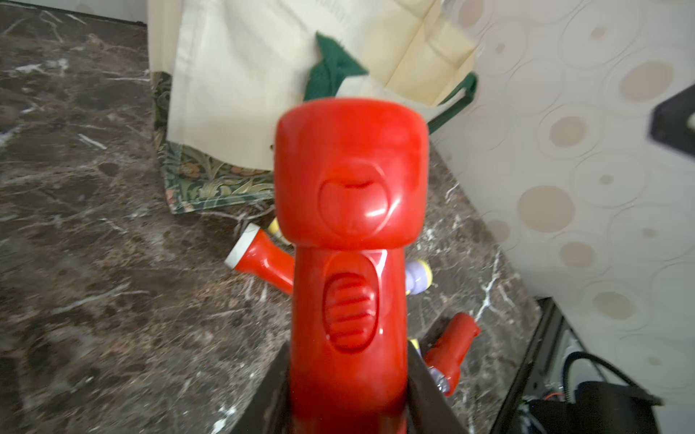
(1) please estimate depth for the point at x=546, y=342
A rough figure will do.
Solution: 19 in
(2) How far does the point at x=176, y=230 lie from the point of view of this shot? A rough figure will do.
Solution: 10 in
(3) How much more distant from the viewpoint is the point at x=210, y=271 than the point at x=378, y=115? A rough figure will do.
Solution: 8 in
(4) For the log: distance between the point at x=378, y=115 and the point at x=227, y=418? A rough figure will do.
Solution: 11 in
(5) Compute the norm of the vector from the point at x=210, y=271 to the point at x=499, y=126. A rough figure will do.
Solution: 26 in
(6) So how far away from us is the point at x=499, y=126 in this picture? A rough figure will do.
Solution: 23 in
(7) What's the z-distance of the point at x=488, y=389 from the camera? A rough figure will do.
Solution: 15 in
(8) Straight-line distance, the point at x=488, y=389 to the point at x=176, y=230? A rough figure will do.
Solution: 19 in
